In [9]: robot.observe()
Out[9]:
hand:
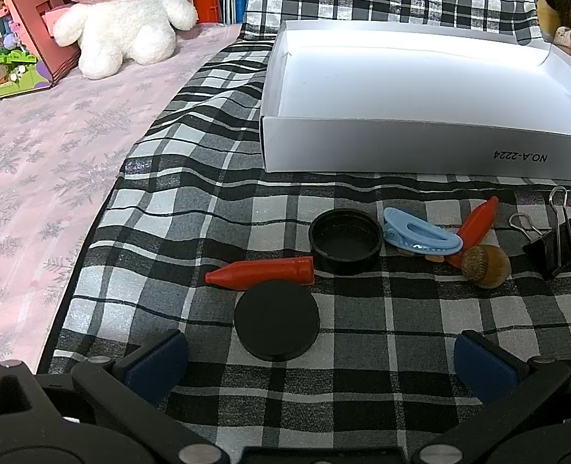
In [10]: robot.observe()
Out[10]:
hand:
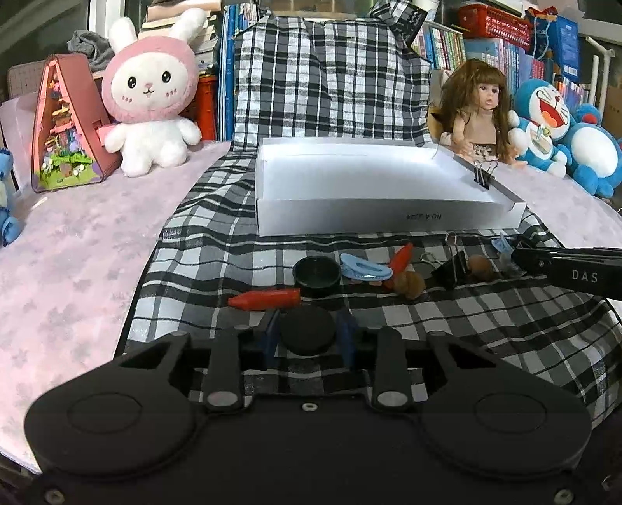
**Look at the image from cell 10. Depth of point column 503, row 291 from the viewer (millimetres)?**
~196 mm.

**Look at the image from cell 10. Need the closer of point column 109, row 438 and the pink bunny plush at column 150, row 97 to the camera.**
Point column 109, row 438.

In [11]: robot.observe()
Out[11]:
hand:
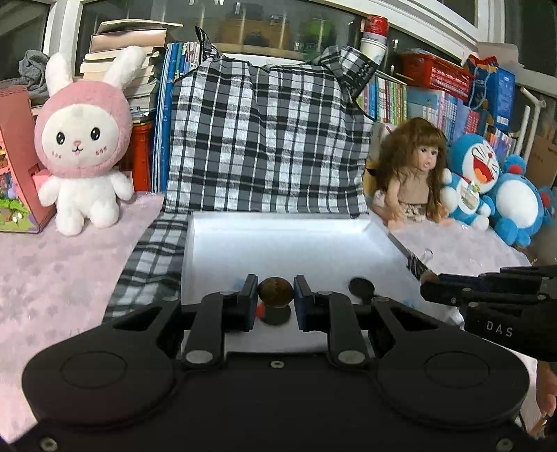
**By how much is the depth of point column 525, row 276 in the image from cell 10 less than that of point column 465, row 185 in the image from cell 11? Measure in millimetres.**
310 mm.

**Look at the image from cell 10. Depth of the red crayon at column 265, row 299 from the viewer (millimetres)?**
~180 mm.

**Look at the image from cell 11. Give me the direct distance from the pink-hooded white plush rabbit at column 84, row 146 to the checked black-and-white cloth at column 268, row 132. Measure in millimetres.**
~319 mm.

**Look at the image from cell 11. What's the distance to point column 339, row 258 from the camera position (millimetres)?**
~364 mm.

